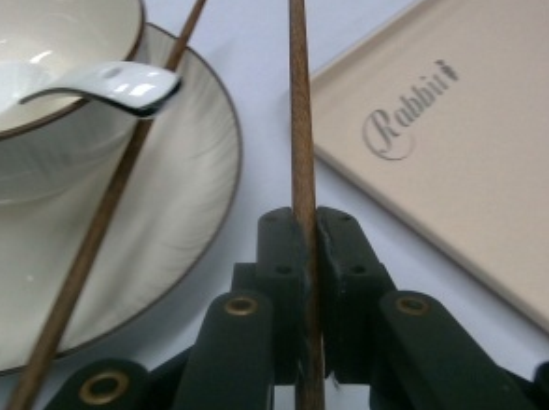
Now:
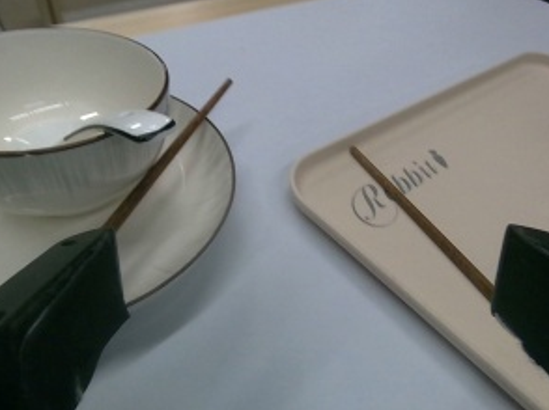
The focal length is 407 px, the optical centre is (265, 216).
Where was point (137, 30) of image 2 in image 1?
out of view
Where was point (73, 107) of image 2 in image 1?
[16, 45]
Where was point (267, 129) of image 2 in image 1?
[253, 49]
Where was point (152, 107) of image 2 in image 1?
[131, 53]
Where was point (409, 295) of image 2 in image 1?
[443, 238]
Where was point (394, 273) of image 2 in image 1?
[421, 212]
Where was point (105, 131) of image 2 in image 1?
[83, 96]
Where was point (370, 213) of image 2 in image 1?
[385, 144]
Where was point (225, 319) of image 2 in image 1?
hidden
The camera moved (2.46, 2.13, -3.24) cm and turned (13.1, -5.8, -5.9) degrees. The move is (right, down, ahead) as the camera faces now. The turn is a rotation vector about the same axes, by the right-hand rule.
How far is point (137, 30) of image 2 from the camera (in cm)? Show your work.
Match in image 1: out of view, so can't triangulate
Depth by eye ≈ 42.7 cm
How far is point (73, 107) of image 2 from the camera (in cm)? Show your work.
Match in image 1: (16, 45)
Lens distortion: small
Corrected for the turn = (16, 45) rotated by (-13.1, 5.8, 5.9) degrees = (96, 133)
Shift in y = 133 - 107 = 26 px
Pixels from centre = 133 - 216 = -83 px
Depth = (focal length * move down - pixels from centre * move ahead) / shift = (407 * 2.13 - (-83) * (-3.24)) / 26 = (866.91 - 268.92) / 26 = 597.99 / 26 = 23.0 cm
